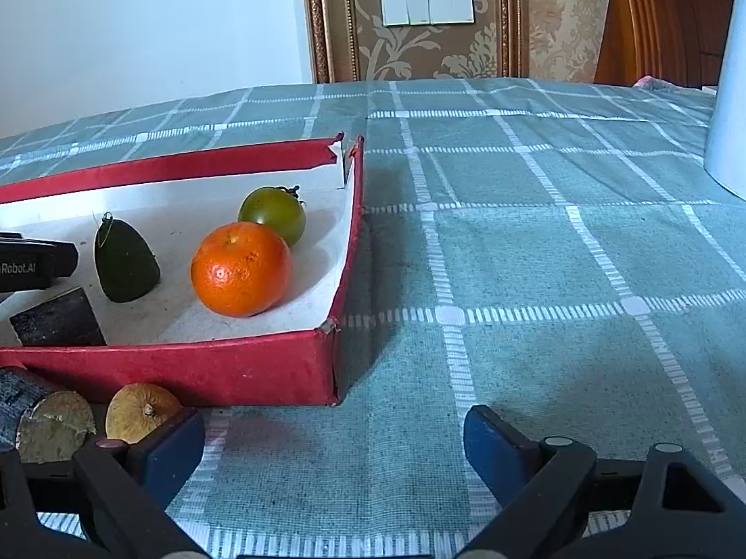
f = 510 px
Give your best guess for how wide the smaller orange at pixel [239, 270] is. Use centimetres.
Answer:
about 4.4 centimetres
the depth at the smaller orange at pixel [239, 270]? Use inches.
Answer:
about 8.1 inches
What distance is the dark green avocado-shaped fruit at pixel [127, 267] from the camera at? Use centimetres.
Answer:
about 23.3 centimetres
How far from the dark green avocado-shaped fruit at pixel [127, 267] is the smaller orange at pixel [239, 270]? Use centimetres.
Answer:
about 6.8 centimetres
